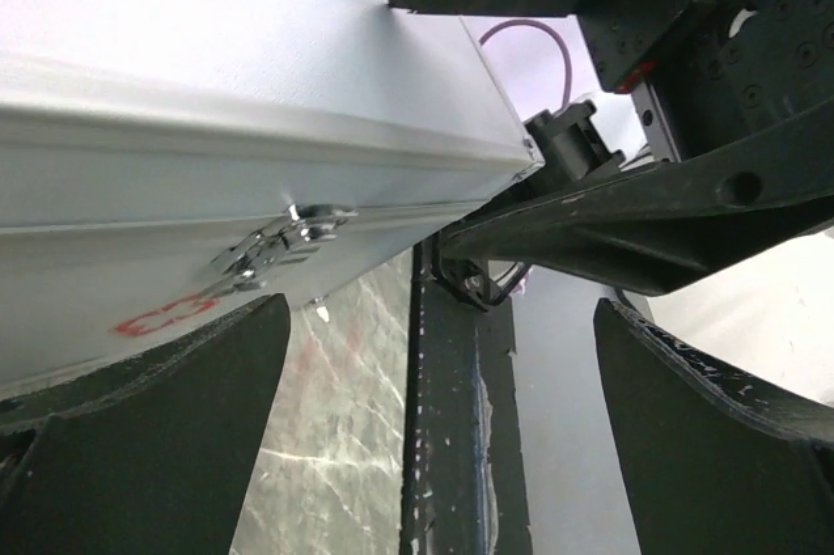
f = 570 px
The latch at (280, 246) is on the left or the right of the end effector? left
